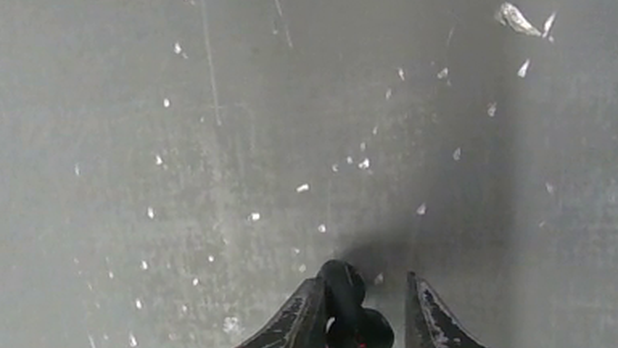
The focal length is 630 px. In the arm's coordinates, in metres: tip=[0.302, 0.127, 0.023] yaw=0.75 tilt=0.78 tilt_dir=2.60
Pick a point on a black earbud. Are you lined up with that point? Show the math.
Black earbud: at (359, 334)
Where the gripper would land, going straight down: (373, 285)
Offset right in the picture ~ 0.000 m
Offset up in the picture ~ -0.008 m
Picture right, in the arm's axes = (cos(yaw), sin(yaw)) = (cos(0.75), sin(0.75)) = (0.732, 0.682)
Picture up, in the arm's axes = (-sin(yaw), cos(yaw)) = (-0.682, 0.732)
Move = offset right * picture right + offset up * picture up = 0.000 * (0.732, 0.682) + (-0.008) * (-0.682, 0.732) = (0.005, -0.006) m
New position = tip + move = (0.302, 0.127) + (0.005, -0.006) = (0.307, 0.121) m
Distance to move = sqrt(0.005**2 + (-0.006)**2) = 0.008 m
Lined up (within 0.02 m)? 0.008 < 0.02, so yes
